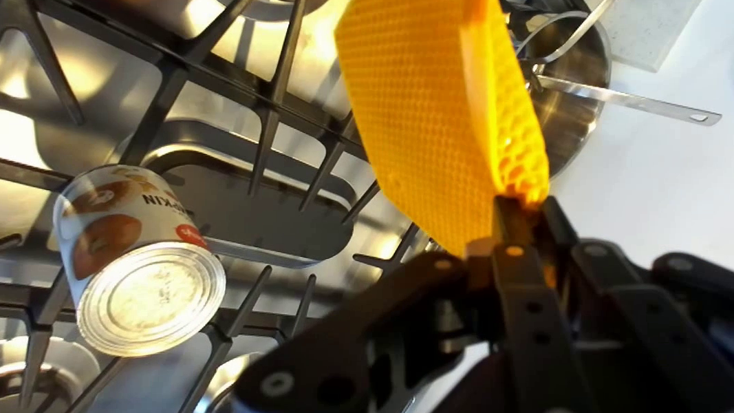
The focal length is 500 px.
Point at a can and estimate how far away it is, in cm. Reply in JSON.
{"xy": [141, 266], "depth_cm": 27.2}
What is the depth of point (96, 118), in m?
0.37
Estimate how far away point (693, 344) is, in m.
0.09
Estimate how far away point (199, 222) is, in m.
0.44
